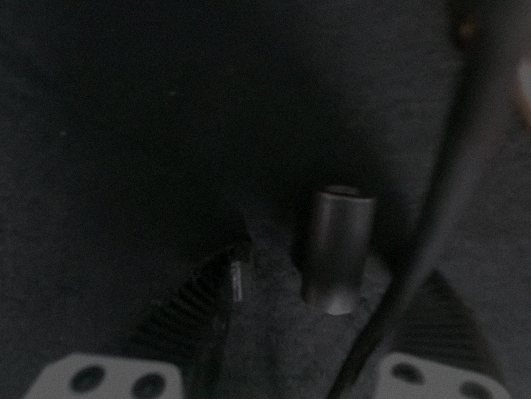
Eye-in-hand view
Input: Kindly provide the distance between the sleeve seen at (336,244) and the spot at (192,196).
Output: My estimate is 4.2 centimetres.
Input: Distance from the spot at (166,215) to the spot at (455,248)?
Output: Approximately 8.5 centimetres.
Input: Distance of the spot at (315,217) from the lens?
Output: Roughly 9.8 centimetres.
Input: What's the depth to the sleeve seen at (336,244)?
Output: Close to 9.6 centimetres.
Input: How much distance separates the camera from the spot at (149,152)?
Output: Its depth is about 10.3 centimetres.
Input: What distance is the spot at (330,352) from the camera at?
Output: Maybe 12.0 centimetres.
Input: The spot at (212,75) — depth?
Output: That's 9.7 centimetres.
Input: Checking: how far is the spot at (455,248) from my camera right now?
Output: Close to 11.0 centimetres.
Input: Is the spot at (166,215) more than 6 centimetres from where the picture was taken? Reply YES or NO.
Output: YES
